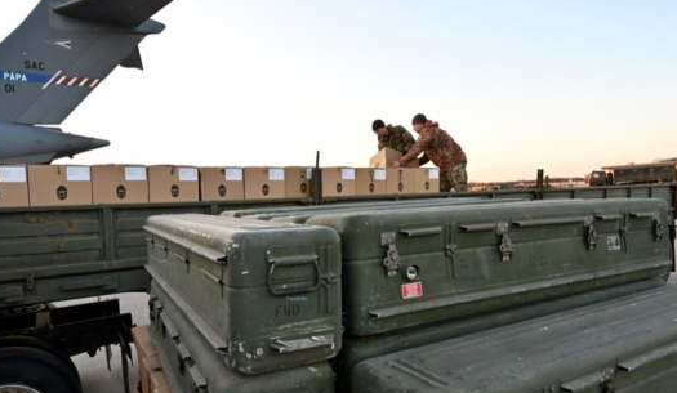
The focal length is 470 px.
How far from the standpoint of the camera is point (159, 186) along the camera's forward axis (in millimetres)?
4625

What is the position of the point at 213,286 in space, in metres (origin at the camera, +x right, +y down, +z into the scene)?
(-0.55, 0.40, 2.07)

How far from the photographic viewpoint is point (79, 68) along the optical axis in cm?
698

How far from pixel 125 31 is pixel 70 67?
96cm

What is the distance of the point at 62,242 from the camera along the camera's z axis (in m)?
4.03

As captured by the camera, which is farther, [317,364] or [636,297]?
[636,297]

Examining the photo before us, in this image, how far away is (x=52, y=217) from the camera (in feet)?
13.2

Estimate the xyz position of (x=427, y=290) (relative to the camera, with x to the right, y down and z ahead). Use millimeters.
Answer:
(433, 458, 2291)

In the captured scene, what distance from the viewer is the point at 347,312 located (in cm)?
214

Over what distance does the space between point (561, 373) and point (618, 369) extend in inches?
16.1

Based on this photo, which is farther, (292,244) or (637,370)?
(637,370)

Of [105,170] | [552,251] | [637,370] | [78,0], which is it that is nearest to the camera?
[637,370]

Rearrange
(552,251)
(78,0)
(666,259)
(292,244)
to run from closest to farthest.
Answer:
(292,244) → (552,251) → (666,259) → (78,0)

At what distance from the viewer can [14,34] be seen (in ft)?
21.4

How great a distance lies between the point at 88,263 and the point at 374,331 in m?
3.05

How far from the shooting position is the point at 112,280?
4221mm

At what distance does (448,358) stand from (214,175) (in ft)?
11.7

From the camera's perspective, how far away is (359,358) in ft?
6.94

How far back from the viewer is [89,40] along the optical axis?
690 centimetres

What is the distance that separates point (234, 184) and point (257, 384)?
3.45m

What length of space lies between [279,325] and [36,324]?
3500 mm

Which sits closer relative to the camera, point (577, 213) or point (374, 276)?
point (374, 276)

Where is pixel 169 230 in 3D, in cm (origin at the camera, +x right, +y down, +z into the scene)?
(-106, 21, 296)
